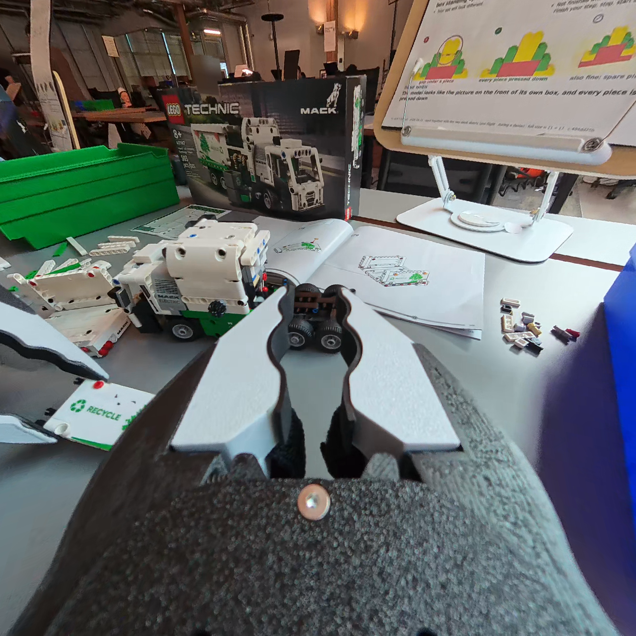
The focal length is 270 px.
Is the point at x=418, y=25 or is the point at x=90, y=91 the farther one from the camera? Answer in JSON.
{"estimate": "point at x=90, y=91"}
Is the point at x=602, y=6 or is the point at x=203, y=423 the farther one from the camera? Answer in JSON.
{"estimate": "point at x=602, y=6"}
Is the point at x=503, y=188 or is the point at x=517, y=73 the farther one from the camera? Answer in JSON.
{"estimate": "point at x=503, y=188"}
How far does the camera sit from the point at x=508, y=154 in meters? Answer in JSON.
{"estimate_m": 0.292}
